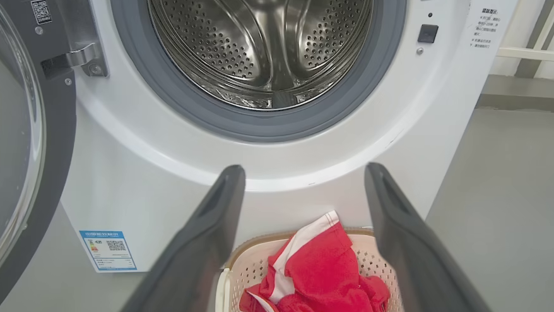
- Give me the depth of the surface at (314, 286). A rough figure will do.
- Depth: 0.48 m.
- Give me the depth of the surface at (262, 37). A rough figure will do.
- Depth: 0.70 m.
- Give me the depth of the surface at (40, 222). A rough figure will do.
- Depth: 0.35 m.
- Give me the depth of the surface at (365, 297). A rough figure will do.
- Depth: 0.47 m.
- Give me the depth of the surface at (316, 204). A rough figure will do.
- Depth: 0.52 m.
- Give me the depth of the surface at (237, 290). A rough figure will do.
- Depth: 0.51 m.
